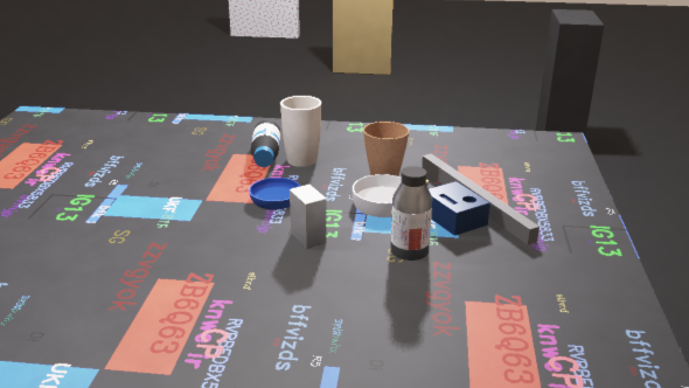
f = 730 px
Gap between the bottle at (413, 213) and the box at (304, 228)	8.2 centimeters
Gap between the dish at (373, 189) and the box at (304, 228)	7.9 centimeters
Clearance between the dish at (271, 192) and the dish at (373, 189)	7.3 centimeters
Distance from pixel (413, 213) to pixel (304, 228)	14.2 centimeters
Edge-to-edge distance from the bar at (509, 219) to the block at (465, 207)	1.5 centimeters
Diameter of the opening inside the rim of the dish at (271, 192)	7.0 centimeters
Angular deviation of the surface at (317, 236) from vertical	0 degrees
